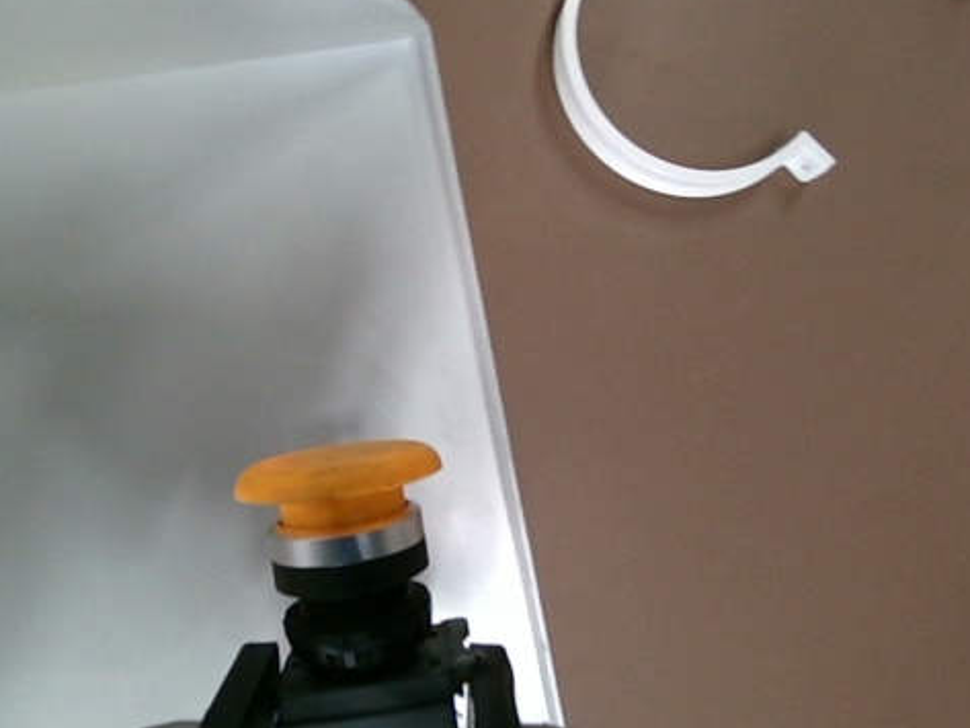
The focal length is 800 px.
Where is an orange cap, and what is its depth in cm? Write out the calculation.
Position in the image: (339, 489)
Edge pixels: (248, 504), (424, 476)
Apparent size = √((424 − 248)² + (504 − 476)²) = 178 px
Real size ≈ 3.5 cm
Distance from the camera = focal length × real size / apparent size = 800 × 3.5 / 178 = 15.7 cm
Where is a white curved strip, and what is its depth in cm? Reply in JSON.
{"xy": [804, 156], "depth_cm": 44.1}
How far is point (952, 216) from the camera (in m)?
0.465
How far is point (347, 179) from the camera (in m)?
0.219
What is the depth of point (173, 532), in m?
0.212
